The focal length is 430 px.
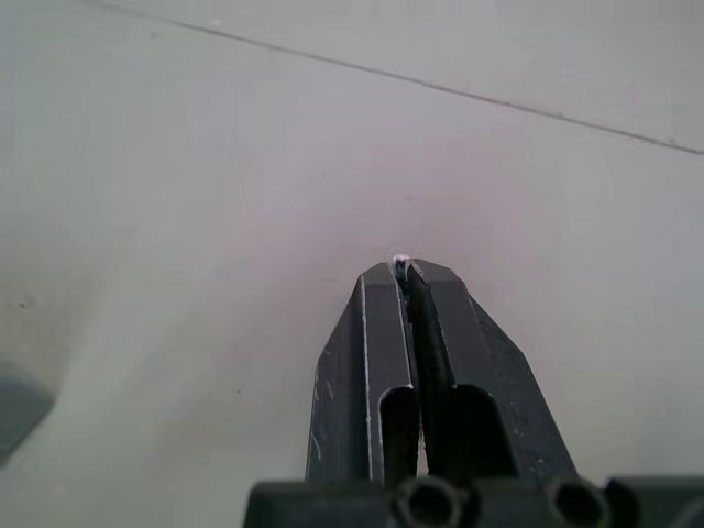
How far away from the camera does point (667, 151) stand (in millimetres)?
154

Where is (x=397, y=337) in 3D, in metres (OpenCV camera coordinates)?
(0.007, 0.011, 0.068)

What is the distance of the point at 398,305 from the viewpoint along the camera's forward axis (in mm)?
74

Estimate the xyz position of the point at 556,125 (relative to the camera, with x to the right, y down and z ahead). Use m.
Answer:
(0.079, -0.054, 0.165)

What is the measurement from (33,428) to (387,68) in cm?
18.9

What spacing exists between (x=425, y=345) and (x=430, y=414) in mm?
11

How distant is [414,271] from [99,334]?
0.103 meters

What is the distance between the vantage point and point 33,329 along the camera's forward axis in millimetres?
134

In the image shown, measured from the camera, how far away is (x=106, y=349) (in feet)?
0.420

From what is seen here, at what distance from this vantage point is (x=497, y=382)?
6.1 cm

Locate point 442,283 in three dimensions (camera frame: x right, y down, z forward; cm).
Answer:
(1.6, 0.3, 7.7)

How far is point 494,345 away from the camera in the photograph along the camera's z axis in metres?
0.067

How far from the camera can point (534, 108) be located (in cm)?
17.2

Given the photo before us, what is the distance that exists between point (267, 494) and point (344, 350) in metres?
0.024

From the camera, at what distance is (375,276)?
8.4 centimetres

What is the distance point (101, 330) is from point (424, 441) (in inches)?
4.32

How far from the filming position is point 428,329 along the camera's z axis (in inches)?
2.78
